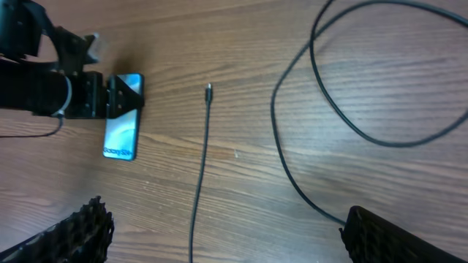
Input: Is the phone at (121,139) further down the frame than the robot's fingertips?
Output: no
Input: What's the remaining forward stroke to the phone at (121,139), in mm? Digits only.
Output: 306
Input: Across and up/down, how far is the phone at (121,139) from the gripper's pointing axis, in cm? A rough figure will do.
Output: 20 to the left, 12 down
